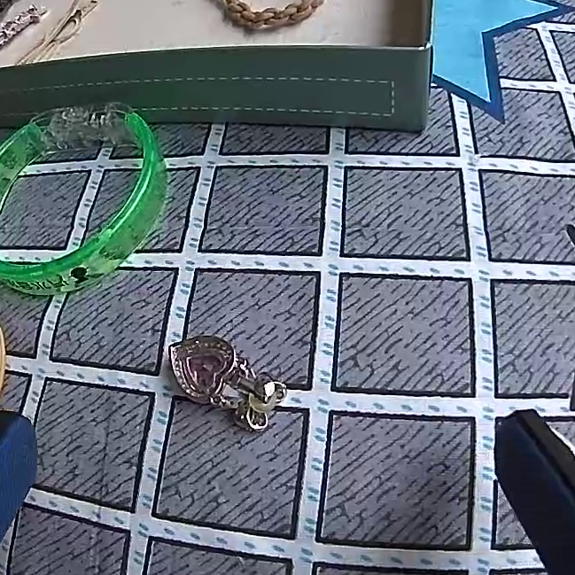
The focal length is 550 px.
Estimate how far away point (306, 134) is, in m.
0.18
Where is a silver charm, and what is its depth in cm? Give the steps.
Position in the image: (212, 374)
Opposite edges: (207, 404), (238, 354)
Apparent span = sqrt((238 - 207)^2 + (404 - 354)^2) = 59 px
True span: about 1.5 cm
Depth = focal length * true span / apparent span = 550 * 1.5 / 59 = 14.0 cm
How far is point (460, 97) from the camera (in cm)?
17.9
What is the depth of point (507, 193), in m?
0.16
